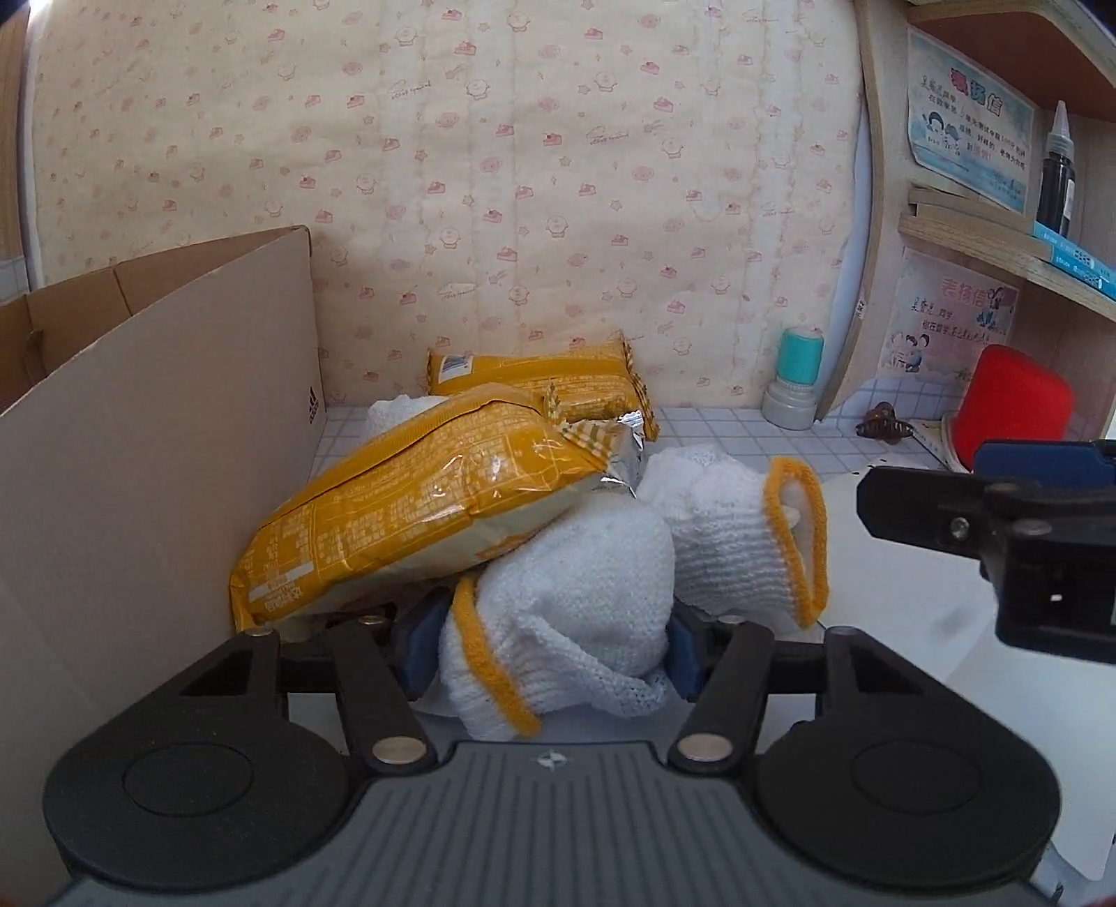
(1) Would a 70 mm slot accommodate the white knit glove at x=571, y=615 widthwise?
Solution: yes
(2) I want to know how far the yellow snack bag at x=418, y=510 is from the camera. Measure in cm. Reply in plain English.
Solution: The estimated depth of the yellow snack bag at x=418, y=510 from the camera is 12.5 cm.
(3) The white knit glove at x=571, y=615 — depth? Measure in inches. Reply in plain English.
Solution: Looking through the camera, the white knit glove at x=571, y=615 is about 4.4 in away.
